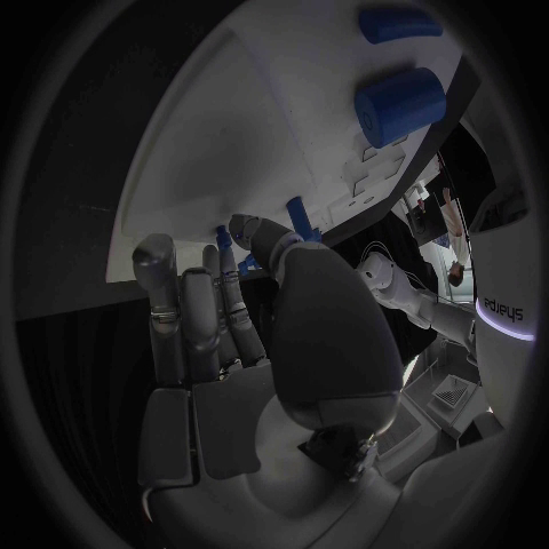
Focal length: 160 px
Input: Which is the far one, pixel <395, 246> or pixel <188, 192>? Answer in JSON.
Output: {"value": "pixel <395, 246>"}
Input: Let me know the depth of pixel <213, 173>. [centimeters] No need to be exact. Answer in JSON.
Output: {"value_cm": 7}
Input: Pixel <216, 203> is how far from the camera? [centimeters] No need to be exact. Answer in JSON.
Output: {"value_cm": 9}
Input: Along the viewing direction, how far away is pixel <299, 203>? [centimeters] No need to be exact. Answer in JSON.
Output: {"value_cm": 14}
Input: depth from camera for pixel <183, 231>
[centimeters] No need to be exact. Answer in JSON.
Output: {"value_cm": 10}
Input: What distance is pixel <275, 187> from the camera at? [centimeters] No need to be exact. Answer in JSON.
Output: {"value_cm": 11}
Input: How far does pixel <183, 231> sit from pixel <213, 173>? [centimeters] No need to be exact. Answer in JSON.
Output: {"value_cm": 5}
